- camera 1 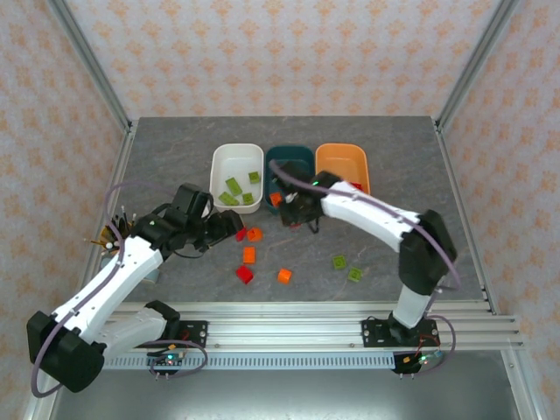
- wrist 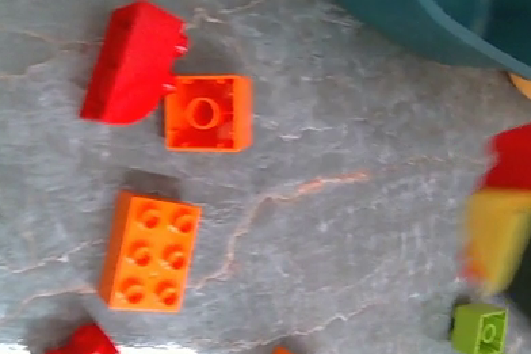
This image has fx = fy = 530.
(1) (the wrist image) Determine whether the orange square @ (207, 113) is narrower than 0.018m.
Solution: no
